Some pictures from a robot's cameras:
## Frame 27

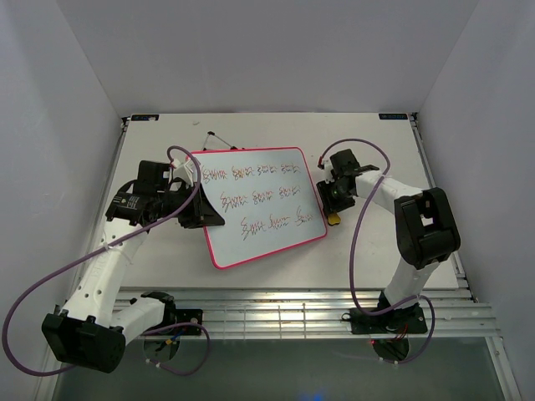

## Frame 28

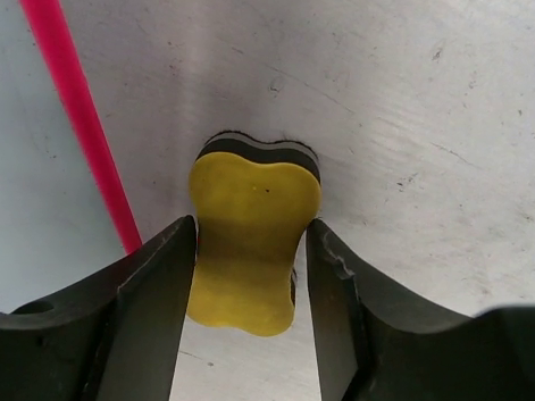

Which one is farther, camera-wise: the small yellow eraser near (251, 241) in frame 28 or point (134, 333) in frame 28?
the small yellow eraser near (251, 241) in frame 28
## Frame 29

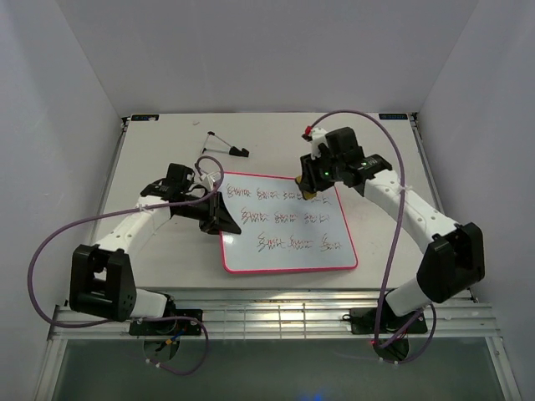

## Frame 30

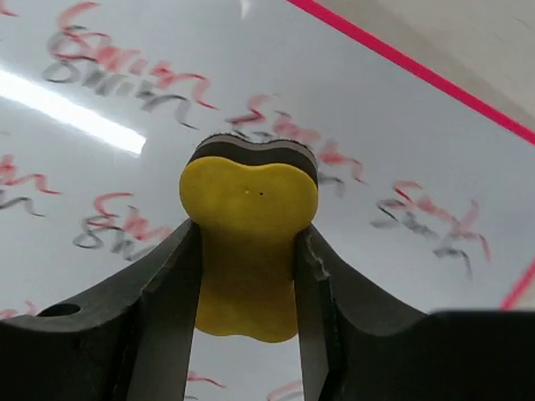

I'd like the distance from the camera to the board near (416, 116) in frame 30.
0.255m
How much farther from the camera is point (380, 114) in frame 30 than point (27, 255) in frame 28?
0.077m
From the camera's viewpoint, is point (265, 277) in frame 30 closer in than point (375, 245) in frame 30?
yep
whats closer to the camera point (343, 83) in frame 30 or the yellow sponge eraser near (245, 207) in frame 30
the yellow sponge eraser near (245, 207) in frame 30
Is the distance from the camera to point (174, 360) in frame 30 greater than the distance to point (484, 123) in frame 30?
nope
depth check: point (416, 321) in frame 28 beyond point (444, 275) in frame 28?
nope
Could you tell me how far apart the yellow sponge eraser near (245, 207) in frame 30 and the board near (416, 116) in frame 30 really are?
0.164m
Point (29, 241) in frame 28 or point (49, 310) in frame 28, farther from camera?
point (29, 241) in frame 28
